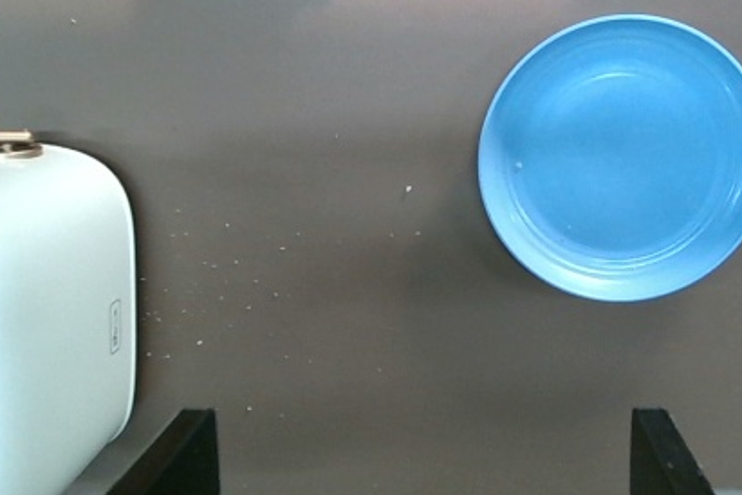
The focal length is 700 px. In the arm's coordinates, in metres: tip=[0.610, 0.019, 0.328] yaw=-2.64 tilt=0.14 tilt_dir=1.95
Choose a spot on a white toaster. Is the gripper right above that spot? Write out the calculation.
White toaster: pixel (9, 329)
Spot straight below the gripper: (464, 138)
Error right in the picture ~ -0.238 m
Error up in the picture ~ -0.068 m
Picture right, in the arm's axes = (cos(yaw), sin(yaw)) = (cos(-2.64), sin(-2.64)) = (-0.877, -0.481)
Picture up, in the arm's axes = (-sin(yaw), cos(yaw)) = (0.481, -0.877)
Move = error right * picture right + error up * picture up = -0.238 * (-0.877, -0.481) + (-0.068) * (0.481, -0.877) = (0.176, 0.174) m
Target = tip + move = (0.610, 0.019) + (0.176, 0.174) = (0.786, 0.193) m
Length of the move = sqrt(0.176**2 + 0.174**2) = 0.247 m
Lined up (within 0.02 m)? 0.247 >= 0.02, so no
